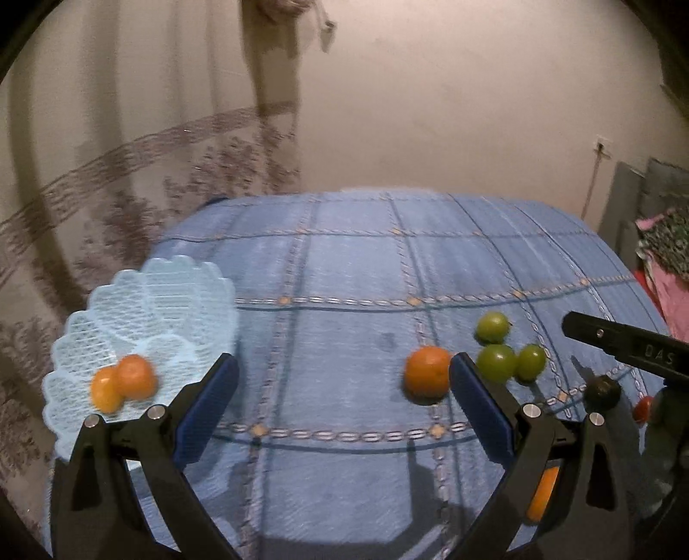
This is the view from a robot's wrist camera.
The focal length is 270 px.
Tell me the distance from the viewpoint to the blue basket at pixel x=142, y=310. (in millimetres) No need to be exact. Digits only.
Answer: 221
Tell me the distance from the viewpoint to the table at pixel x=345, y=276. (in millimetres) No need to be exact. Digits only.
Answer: 281
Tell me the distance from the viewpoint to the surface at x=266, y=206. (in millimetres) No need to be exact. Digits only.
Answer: 431
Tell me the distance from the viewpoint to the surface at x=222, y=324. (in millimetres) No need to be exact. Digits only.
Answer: 194
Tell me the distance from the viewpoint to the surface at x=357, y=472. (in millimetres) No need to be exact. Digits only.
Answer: 139
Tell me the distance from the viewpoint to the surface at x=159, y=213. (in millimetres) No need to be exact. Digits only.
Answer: 349
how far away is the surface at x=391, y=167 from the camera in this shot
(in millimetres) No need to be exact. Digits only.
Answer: 1017
